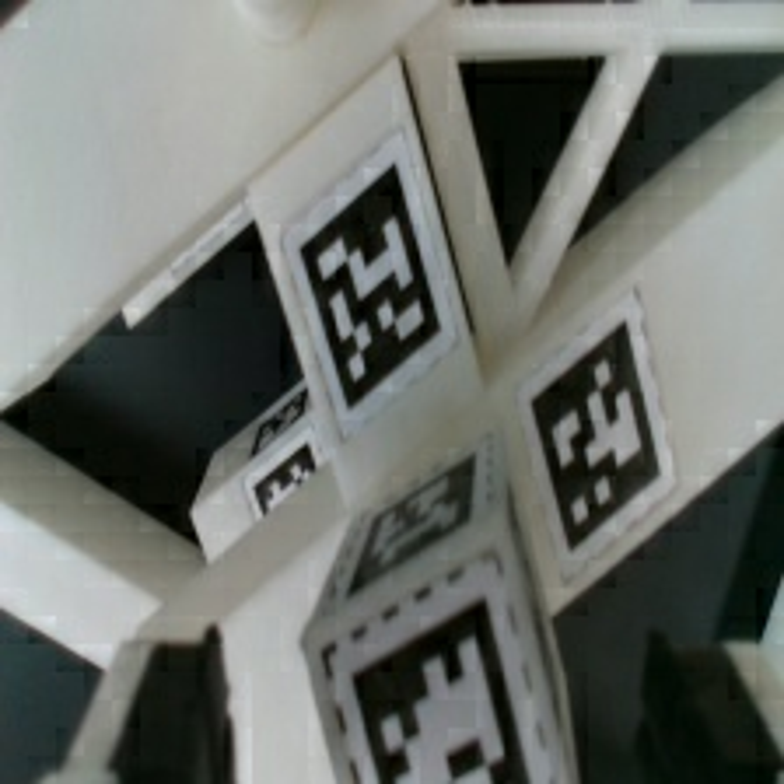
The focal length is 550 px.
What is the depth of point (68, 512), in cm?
19.3
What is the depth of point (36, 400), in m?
0.20
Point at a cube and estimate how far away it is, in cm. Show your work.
Position in the image: (421, 642)
Edge pixels: (310, 660), (535, 607)
Size in pixels = √((535 − 310)² + (660 − 607)²) = 231 px
True size ≈ 3.2 cm
Depth = focal length × true size / size in pixels = 550 × 3.2 / 231 = 7.6 cm
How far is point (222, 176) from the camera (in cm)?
10.0
